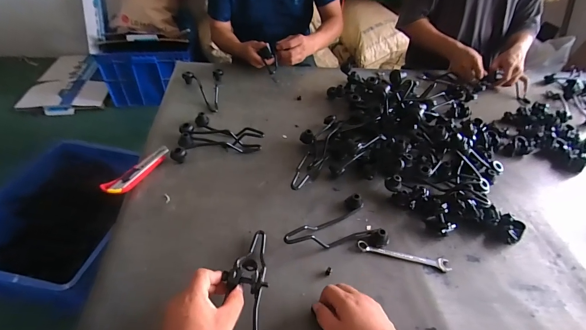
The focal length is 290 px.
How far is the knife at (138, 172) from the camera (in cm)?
61.5
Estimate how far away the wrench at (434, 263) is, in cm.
53.7
